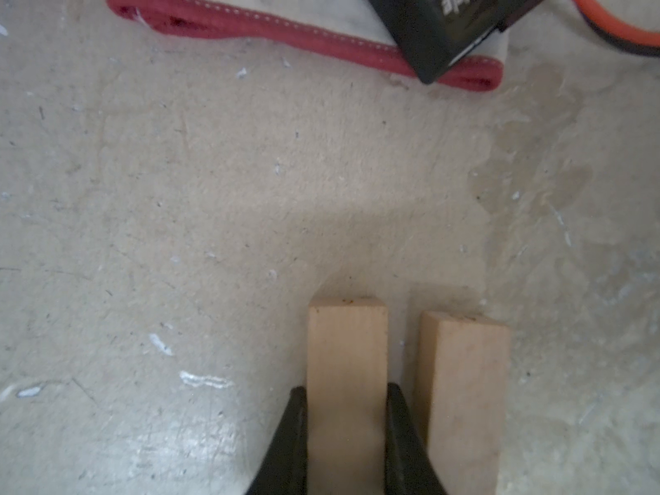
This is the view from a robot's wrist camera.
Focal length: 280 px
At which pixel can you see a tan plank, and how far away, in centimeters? (346, 339), 8.4 cm
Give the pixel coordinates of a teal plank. This photo doesn't show any teal plank.
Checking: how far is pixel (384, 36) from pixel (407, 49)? About 1.1 cm.
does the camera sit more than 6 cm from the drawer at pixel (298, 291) I'd need a view that shows the drawer, and this one doesn't.
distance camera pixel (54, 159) About 9.5 cm.
